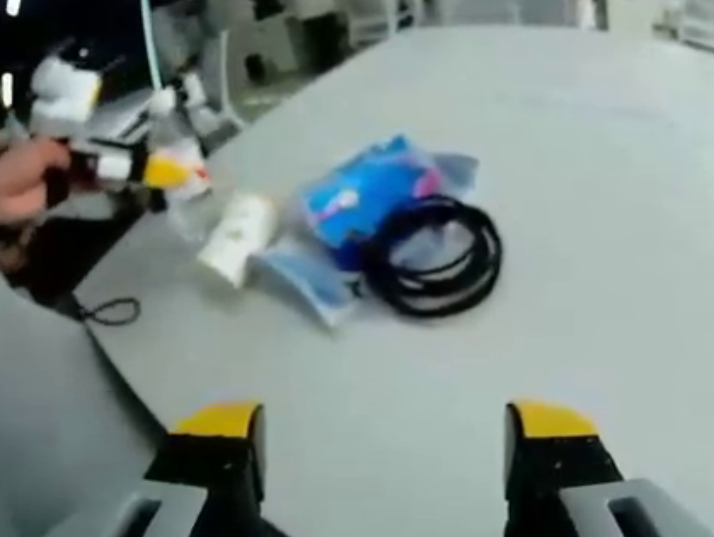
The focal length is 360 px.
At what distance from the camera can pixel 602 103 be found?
1.295 feet

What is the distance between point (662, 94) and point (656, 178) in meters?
0.283

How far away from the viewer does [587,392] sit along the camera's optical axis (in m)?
0.179

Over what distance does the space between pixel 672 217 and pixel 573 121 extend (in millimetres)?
203

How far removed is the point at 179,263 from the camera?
38.9 cm

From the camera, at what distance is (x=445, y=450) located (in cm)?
18.6

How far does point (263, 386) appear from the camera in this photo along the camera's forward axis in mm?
250

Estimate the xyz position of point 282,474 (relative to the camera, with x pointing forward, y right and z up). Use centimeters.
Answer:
(19.9, -4.8, -13.1)

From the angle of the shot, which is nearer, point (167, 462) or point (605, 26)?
point (167, 462)

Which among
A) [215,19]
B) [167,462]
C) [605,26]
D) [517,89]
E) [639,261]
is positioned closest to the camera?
[167,462]

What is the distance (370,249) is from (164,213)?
1.242 feet

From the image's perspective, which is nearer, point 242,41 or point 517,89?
point 517,89

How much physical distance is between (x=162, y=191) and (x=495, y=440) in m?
0.543

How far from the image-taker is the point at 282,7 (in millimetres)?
3213

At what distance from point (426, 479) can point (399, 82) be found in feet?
2.074

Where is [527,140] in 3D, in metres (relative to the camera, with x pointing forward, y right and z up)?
(0.373, 0.200, 0.149)

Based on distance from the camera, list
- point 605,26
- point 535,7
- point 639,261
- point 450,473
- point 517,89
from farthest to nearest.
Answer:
point 605,26
point 535,7
point 517,89
point 639,261
point 450,473

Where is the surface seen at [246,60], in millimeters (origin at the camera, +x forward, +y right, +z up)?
(3727, -1378, 2498)

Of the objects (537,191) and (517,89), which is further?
(517,89)

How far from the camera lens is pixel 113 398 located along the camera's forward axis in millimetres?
282

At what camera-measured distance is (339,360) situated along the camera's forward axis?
250 mm

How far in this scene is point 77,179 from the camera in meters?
0.275

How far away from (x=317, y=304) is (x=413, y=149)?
7.26 inches
